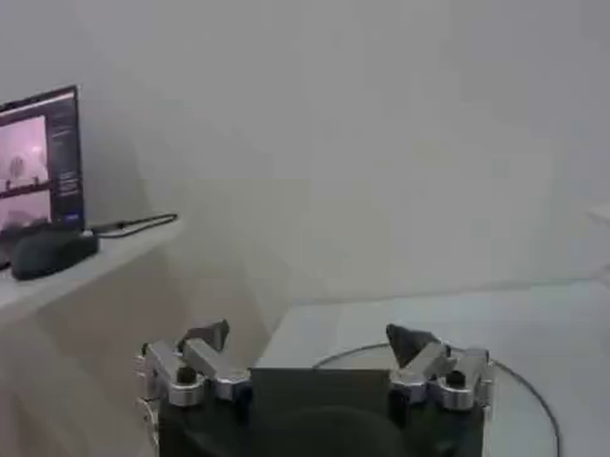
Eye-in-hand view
Say whether point (x=317, y=221) sits closer to the lens than point (x=549, y=45) does. Answer yes or no.
=> No.
quick check: point (x=485, y=318) or point (x=321, y=296) closer to cam? Reply in plain English.
=> Point (x=485, y=318), by the look of it.
What's the z-distance of point (x=46, y=121) from the camera in centimetres? Reply in plain English.
=> Depth: 68.2 cm.
Depth of point (x=319, y=31) from the viewer in centimetres? Reply in plain English.
=> Point (x=319, y=31) sits about 65.8 cm away.
What's the length of the vector from point (x=549, y=45) to point (x=321, y=296) in centimetres? Reply in plain English.
=> Close to 53.0 cm.
how far away is point (x=341, y=88) from the camera in this shot
I need it in centimetres. Reply in plain English.
=> That's 67.2 cm.
Point (x=46, y=121) to point (x=341, y=88), how far in centimetres? Reply in plain English.
=> approx 50.4 cm
